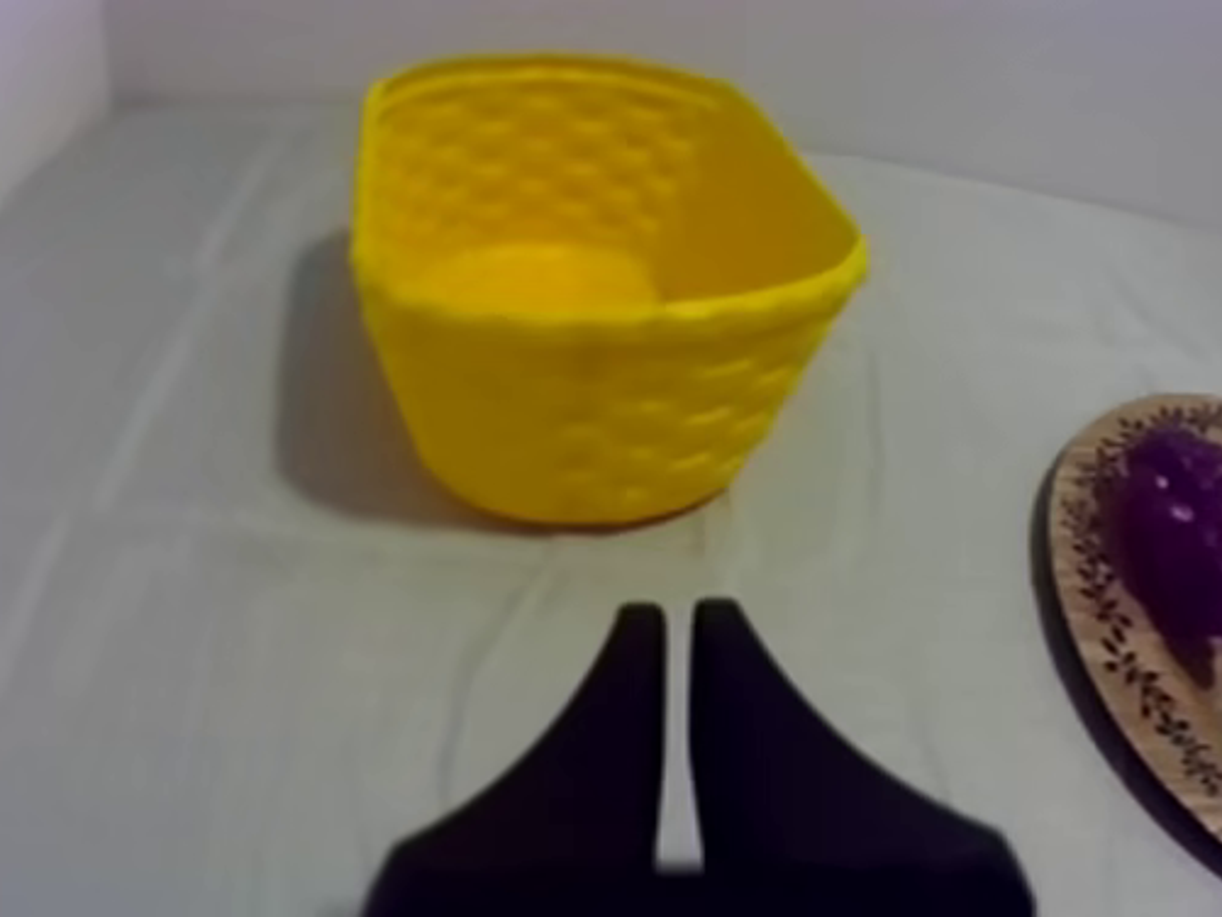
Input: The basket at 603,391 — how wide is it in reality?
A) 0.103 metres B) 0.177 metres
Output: B
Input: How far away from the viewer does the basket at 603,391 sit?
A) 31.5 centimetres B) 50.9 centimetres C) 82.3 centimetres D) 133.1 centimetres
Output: A
